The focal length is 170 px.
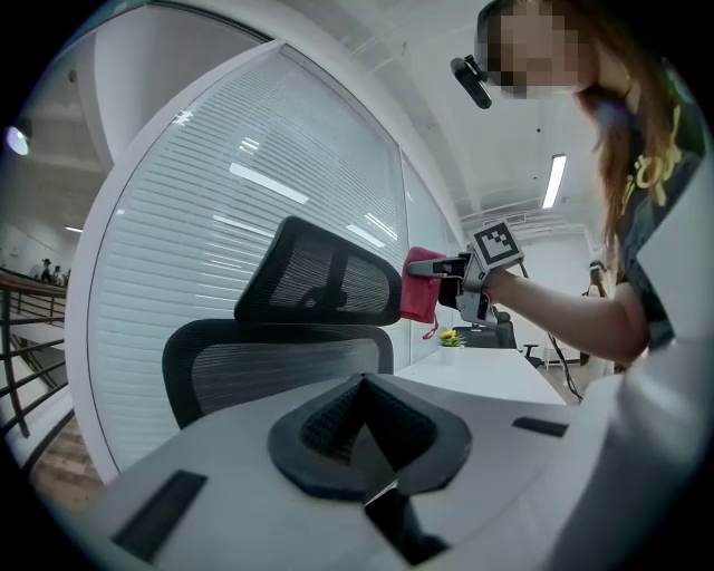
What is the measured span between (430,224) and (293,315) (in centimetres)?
148.6

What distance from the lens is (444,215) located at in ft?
6.479

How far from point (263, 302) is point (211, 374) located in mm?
145

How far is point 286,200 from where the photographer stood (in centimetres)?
42.3

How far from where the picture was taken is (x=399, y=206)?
3.152 ft

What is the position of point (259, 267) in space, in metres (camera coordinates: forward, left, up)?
(0.175, 0.113, 0.023)

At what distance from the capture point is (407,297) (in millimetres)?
306

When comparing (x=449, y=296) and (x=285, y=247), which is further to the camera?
(x=449, y=296)

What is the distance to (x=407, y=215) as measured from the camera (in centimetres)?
99.9

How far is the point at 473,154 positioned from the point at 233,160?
3.063 metres

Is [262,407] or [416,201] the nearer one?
[262,407]

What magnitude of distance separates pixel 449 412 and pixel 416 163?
1.841 metres

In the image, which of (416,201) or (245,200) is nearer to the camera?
(245,200)

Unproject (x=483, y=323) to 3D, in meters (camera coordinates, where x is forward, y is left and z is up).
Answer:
(0.232, -0.201, -0.060)

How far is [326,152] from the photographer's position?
555 mm

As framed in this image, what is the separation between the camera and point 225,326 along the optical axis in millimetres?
215

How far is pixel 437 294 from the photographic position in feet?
0.986

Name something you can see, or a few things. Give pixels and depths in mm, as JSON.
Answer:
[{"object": "headrest", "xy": [318, 283], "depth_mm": 287}]
